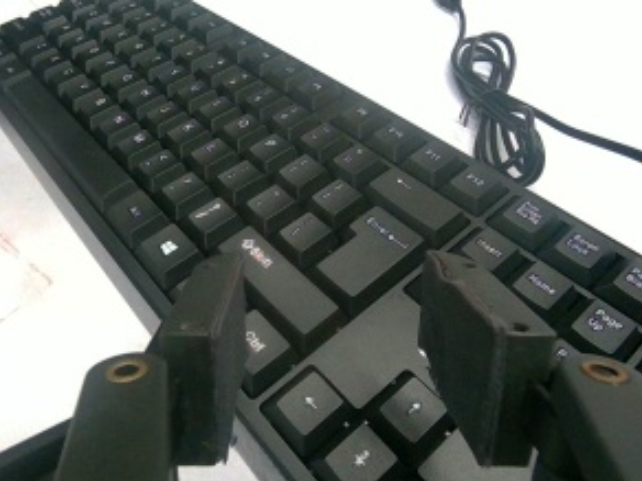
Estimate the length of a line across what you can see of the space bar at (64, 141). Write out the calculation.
Real size ≈ 1.6 cm
Endpoints: (52, 153), (80, 128)
Size in the image = sqrt((80 - 52)^2 + (153 - 128)^2) = 38 px
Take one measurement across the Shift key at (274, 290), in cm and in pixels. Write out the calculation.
Real size ≈ 1.7 cm
Endpoints: (258, 307), (296, 268)
Size in the image = sqrt((296 - 258)^2 + (307 - 268)^2) = 54 px
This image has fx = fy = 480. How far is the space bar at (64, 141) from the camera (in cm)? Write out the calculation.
Distance from the camera = focal length * real size / size in the image = 480 * 1.6 / 38 = 20.2 cm
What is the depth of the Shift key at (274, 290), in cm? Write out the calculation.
Distance from the camera = focal length * real size / size in the image = 480 * 1.7 / 54 = 15.1 cm
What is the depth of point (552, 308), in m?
0.138
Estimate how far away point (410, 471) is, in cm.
11.8
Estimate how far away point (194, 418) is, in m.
0.075
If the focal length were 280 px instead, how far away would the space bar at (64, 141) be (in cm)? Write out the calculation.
Distance from the camera = focal length * real size / size in the image = 280 * 1.6 / 38 = 11.8 cm
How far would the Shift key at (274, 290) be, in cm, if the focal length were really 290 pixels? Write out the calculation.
Distance from the camera = focal length * real size / size in the image = 290 * 1.7 / 54 = 9.1 cm
